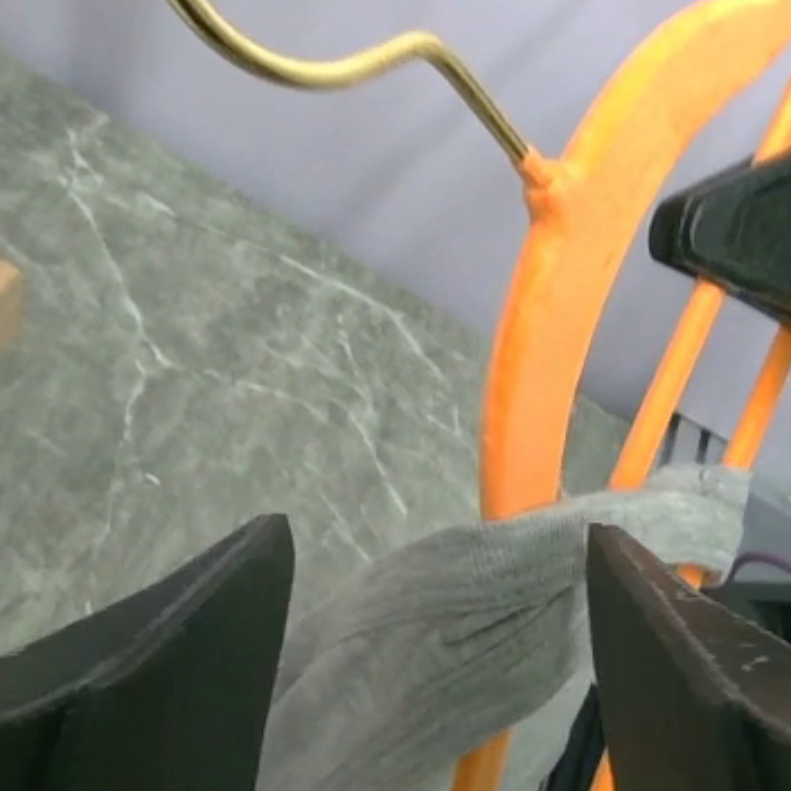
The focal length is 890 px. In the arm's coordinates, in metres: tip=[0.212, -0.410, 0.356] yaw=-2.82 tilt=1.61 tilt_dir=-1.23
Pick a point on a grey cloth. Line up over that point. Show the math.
Grey cloth: pixel (454, 643)
Where the gripper would land: (420, 565)
Gap right in the picture ≈ 0.009 m
Gap up in the picture ≈ -0.009 m
Picture right, in the arm's axes = (cos(yaw), sin(yaw)) = (cos(-2.82), sin(-2.82)) = (-0.949, -0.316)
Picture up, in the arm's axes = (-sin(yaw), cos(yaw)) = (0.316, -0.949)
Move = gap right × picture right + gap up × picture up = 0.009 × (-0.949, -0.316) + (-0.009) × (0.316, -0.949) = (-0.011, 0.006) m
Goal = tip + move = (0.212, -0.410) + (-0.011, 0.006) = (0.201, -0.404) m
Distance to move = √((-0.011)² + 0.006²) = 0.013 m
Already lined up (within 0.02 m)? 0.013 < 0.02, so yes
